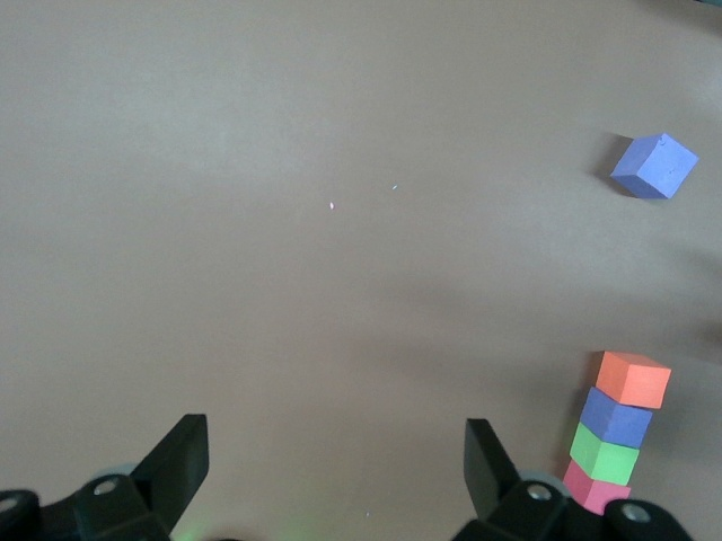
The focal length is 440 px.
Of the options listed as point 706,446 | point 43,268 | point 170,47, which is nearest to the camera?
point 170,47

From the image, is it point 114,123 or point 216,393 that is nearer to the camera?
point 114,123

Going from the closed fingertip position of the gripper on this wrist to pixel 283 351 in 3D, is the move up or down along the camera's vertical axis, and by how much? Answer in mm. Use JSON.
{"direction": "down", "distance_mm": 47}

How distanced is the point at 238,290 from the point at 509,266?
387 mm

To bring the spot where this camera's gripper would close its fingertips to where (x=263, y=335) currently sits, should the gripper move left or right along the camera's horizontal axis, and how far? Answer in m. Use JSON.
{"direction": "left", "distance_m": 0.134}

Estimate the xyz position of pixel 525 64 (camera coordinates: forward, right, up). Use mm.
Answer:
(586, 217, 285)

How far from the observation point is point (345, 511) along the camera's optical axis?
2.223 feet

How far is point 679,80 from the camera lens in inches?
23.68

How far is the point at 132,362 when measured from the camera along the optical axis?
24.43 inches

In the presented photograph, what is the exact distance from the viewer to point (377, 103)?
22.94 inches

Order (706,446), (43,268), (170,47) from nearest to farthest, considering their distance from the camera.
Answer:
(170,47) → (43,268) → (706,446)

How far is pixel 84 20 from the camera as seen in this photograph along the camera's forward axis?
546 mm

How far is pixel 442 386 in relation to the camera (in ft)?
2.143

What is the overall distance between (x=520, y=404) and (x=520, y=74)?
0.476 metres

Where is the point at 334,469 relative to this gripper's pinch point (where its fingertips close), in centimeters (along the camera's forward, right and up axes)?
(50.1, -3.6, -23.4)

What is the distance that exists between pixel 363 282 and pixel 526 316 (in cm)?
24.6

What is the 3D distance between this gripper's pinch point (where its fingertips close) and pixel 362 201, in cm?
46.8

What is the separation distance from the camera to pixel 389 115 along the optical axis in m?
0.586

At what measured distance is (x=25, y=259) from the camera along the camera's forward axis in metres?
0.589

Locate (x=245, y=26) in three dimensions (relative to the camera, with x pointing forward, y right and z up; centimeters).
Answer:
(55.8, -15.3, 32.0)

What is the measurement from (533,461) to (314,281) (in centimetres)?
44.5

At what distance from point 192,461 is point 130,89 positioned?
576 millimetres

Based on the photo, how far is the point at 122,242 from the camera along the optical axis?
593 mm

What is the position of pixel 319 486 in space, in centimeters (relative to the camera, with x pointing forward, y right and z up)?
(66.8, -6.9, -32.4)

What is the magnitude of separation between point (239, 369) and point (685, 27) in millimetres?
777

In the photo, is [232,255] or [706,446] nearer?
[232,255]
